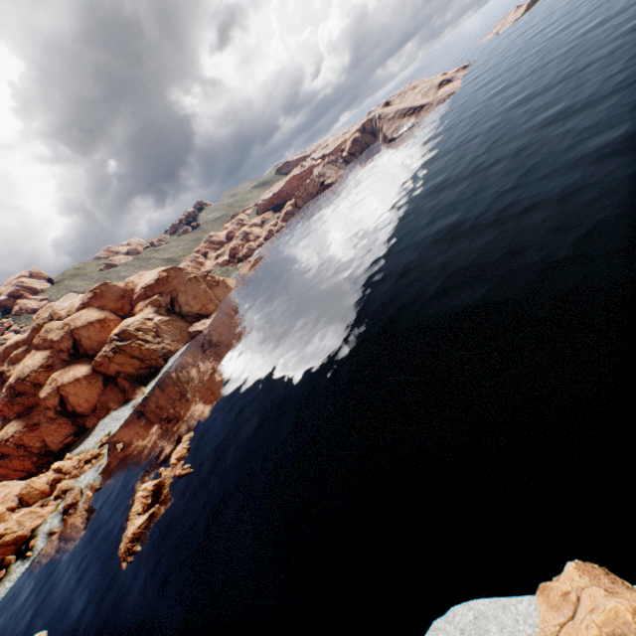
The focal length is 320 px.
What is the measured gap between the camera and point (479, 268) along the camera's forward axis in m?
36.1

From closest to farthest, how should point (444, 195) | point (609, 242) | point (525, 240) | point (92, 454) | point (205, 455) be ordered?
1. point (609, 242)
2. point (525, 240)
3. point (205, 455)
4. point (444, 195)
5. point (92, 454)

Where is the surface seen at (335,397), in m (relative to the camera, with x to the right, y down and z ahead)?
(1.96, 8.88, 35.75)

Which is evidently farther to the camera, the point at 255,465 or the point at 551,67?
the point at 551,67

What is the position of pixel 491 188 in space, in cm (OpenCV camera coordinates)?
(2600, -1945, 4769)

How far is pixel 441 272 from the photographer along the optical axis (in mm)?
40094

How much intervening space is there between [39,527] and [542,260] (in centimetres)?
9092

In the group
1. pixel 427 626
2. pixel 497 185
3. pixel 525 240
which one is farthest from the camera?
pixel 497 185

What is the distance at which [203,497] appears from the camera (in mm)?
37656

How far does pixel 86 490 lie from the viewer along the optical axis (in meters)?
61.9

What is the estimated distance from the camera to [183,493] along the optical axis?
40.8 metres

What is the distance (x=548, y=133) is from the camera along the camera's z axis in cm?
4891

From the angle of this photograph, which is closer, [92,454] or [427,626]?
[427,626]

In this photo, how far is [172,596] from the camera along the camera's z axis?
29812 mm

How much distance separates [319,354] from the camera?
145 ft

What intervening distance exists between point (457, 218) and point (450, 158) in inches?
1147

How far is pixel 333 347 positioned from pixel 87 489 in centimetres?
5845

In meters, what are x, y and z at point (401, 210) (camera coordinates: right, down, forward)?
(16.95, -21.76, 64.19)

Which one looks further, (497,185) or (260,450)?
(497,185)

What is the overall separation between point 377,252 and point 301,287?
18.9m

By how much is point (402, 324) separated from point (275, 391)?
783 inches

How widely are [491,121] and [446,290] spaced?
5525 cm

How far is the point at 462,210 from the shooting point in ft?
159
